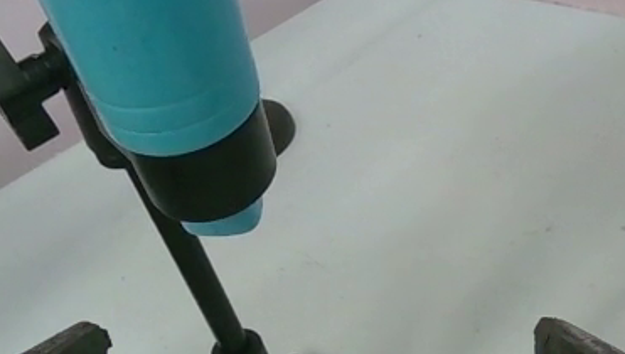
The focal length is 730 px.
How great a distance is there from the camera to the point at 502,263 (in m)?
0.468

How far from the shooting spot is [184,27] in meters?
0.123

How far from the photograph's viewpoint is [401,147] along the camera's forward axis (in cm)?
60.9

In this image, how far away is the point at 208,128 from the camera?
0.448ft

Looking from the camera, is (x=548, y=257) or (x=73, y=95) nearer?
(x=73, y=95)

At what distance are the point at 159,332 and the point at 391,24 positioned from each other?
454 millimetres

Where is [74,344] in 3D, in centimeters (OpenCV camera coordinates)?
(-4.2, 3.0, 12.6)

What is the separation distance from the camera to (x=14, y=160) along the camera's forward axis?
80.5 cm

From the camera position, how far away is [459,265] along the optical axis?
0.478 meters

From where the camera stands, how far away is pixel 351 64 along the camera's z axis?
2.475 ft

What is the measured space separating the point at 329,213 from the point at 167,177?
0.422 meters

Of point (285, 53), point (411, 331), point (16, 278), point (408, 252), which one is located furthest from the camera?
point (285, 53)

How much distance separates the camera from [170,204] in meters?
0.150

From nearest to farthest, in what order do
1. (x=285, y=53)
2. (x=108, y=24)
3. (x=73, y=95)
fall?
(x=108, y=24), (x=73, y=95), (x=285, y=53)

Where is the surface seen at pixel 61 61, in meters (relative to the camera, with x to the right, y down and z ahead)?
(-0.061, -0.028, 0.181)

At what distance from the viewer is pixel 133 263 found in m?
0.576

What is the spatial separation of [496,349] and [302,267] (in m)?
0.160

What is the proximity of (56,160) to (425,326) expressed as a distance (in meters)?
0.474

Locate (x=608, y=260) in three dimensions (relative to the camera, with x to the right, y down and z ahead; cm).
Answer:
(18.5, 5.2, 44.7)

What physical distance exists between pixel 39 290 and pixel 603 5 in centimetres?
59.0

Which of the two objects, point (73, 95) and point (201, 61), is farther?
point (73, 95)

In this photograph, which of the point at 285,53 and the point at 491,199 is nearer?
the point at 491,199

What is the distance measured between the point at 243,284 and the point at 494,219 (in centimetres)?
18.4
